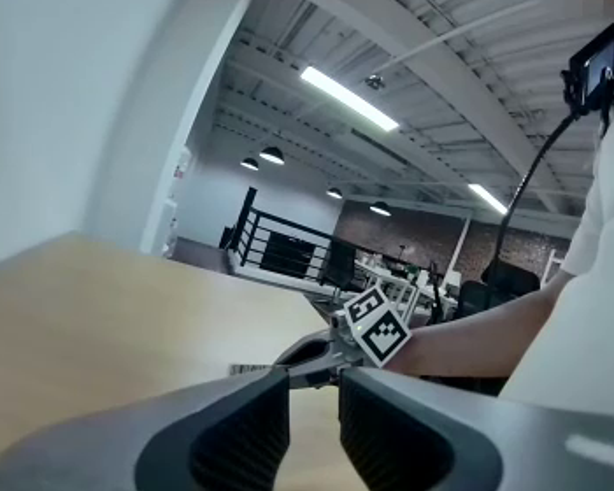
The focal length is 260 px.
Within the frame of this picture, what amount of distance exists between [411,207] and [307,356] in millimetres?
4691

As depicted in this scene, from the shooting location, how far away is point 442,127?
3.168 meters

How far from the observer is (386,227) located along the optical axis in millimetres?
4730

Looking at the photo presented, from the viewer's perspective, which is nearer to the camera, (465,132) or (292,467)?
(292,467)

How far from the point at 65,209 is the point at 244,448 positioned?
1.098 meters

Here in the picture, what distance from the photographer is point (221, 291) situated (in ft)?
2.993

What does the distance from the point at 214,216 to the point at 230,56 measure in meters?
2.840

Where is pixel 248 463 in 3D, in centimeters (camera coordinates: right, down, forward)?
(-2.1, 8.1, 8.2)

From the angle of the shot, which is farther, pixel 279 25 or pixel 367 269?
pixel 367 269

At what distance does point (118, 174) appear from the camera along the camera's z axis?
1090 mm

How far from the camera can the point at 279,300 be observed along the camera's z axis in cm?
104.1

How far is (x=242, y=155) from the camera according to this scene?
4788 millimetres

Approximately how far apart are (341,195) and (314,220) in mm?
724

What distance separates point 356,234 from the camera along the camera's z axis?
16.321 ft

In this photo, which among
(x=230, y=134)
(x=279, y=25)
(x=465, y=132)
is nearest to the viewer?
(x=279, y=25)

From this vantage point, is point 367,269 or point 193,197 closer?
point 367,269

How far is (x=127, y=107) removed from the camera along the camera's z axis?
987 millimetres

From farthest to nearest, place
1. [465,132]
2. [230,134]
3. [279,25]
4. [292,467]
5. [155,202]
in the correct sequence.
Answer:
[230,134], [465,132], [279,25], [155,202], [292,467]

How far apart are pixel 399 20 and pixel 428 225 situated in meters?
3.391

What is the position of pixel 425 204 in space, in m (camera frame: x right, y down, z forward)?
(2.127, -0.731, 4.502)

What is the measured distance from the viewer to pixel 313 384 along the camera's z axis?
1.163 ft

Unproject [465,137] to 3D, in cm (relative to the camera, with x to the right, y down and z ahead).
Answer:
(217.5, -146.2, 315.5)

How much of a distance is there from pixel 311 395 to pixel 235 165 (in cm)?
483.5
